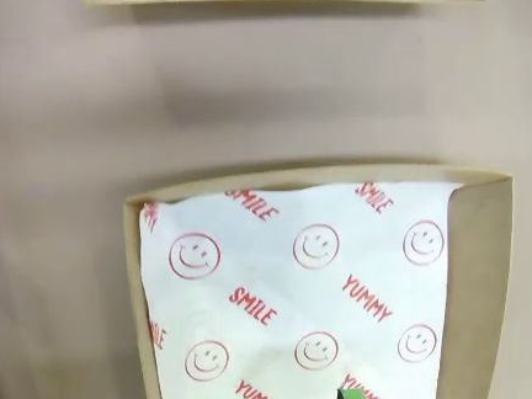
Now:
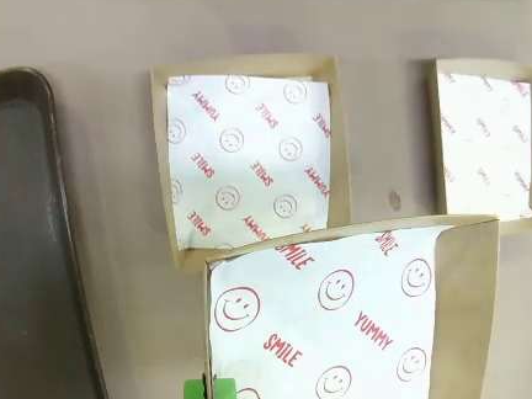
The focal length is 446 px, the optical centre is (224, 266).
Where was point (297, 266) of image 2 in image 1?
moved
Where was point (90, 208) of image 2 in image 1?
out of view
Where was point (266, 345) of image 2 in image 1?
moved
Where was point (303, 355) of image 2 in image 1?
moved
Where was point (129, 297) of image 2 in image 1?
[6, 111]
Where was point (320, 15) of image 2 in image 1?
out of view
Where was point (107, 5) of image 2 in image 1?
out of view
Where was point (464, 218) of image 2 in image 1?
moved
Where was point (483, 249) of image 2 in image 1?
moved
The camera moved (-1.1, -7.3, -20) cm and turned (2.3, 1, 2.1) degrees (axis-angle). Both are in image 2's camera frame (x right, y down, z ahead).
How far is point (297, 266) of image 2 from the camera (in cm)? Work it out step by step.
In image 1: it moved, so can't triangulate
Depth by eye ≈ 16.1 cm
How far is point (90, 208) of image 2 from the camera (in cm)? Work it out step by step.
In image 1: out of view, so can't triangulate
Depth by eye ≈ 32.7 cm
